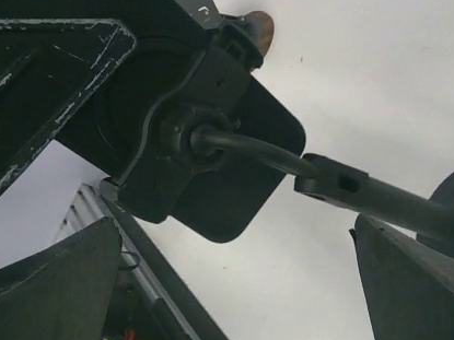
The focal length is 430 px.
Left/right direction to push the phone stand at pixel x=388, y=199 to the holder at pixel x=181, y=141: left.
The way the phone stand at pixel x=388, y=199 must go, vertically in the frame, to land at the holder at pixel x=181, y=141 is up.
